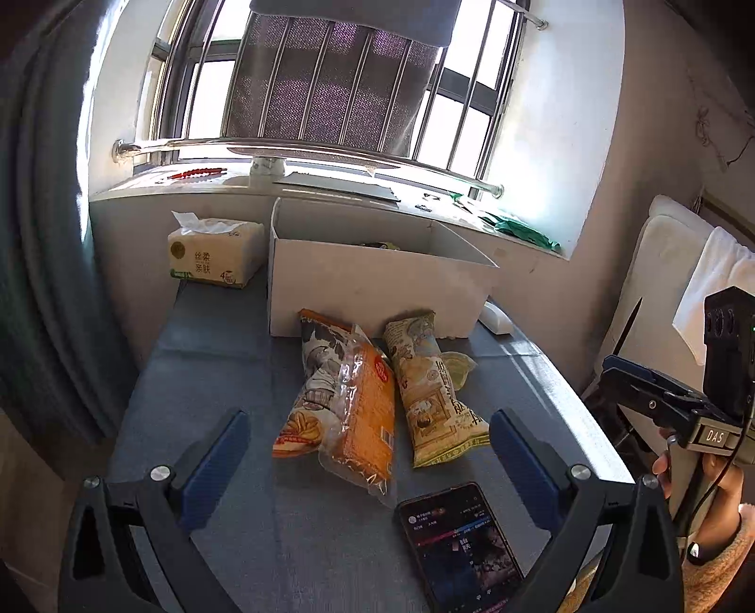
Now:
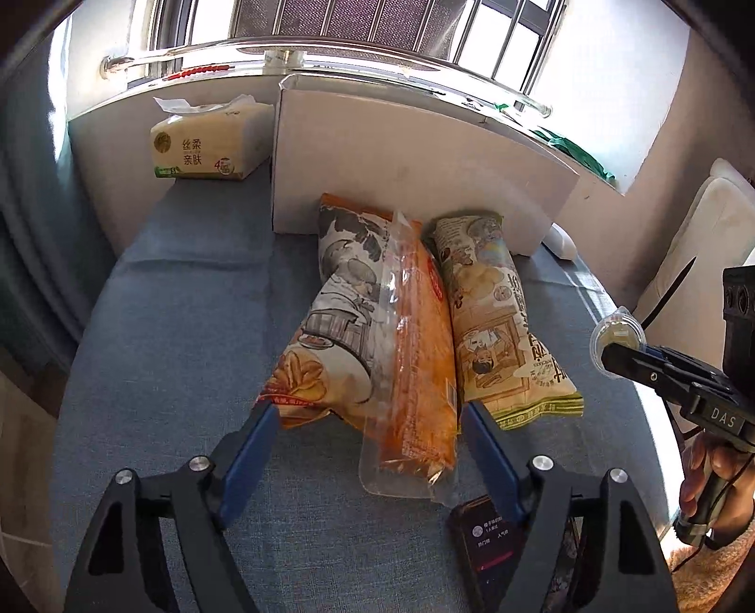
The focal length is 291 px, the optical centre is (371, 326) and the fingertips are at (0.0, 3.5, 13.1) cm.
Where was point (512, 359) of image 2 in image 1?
[441, 416]
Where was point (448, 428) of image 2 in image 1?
[380, 453]
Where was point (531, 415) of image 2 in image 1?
[463, 449]
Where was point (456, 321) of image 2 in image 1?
[404, 397]
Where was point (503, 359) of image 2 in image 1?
[436, 416]
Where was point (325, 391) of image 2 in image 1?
[319, 433]
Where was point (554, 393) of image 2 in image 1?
[475, 432]
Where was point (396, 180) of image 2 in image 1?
[355, 297]
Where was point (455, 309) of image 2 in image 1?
[402, 389]
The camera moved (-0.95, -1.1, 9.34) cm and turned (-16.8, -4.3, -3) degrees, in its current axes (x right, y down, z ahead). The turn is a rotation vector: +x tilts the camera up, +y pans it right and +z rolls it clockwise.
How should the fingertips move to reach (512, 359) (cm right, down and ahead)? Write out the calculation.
Match in image 1: (441, 416)
Lens distortion: too large to triangulate
Depth ≈ 14.4 cm
Right of the camera ≈ 7.6 cm
Down from the camera ≈ 1.8 cm
From the fingertips = (right, down, depth) - fingertips = (7.6, 1.8, 14.4) - (0.0, 3.5, 13.1) = (7.6, -1.7, 1.3) cm
Between the fingers? no
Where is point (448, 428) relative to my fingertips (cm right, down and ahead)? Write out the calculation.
Match in image 1: (380, 453)
Lens distortion: too large to triangulate
Depth ≈ 12.0 cm
Right of the camera ≈ 3.4 cm
Down from the camera ≈ 4.5 cm
From the fingertips = (right, down, depth) - fingertips = (3.4, 4.5, 12.0) - (0.0, 3.5, 13.1) = (3.4, 1.0, -1.1) cm
Between the fingers? maybe
